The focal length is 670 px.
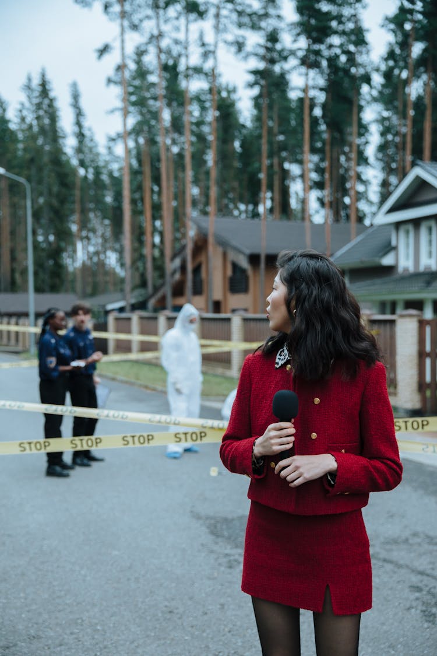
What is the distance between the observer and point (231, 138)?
165 ft

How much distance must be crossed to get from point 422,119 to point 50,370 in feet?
106

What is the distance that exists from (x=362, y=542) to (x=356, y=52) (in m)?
32.9

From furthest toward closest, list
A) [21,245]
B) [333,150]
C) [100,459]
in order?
[21,245], [333,150], [100,459]

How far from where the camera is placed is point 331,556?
6.66ft

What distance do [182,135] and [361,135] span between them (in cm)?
1182

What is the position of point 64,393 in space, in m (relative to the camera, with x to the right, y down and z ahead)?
(-1.79, 0.76, 7.73)

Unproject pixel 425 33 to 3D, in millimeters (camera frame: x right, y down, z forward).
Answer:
(8558, -12191, 27625)

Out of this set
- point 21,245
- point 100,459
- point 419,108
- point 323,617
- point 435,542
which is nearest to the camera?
point 323,617

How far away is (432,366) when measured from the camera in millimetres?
11094

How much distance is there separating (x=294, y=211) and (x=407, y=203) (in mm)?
39857

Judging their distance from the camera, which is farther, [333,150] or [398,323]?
[333,150]

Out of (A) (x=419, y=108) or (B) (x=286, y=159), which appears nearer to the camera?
(A) (x=419, y=108)

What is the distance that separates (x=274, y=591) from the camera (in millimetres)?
2080

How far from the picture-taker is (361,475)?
1998 millimetres

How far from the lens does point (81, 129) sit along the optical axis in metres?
58.8

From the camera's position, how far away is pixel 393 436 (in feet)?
6.79

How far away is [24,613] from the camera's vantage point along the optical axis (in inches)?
152

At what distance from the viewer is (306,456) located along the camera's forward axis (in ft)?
6.43

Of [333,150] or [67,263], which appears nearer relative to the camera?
[333,150]

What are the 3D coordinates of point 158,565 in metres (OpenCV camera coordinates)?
(-0.41, 1.65, 4.62)

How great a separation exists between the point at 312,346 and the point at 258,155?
152 ft

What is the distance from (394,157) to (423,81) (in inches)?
533
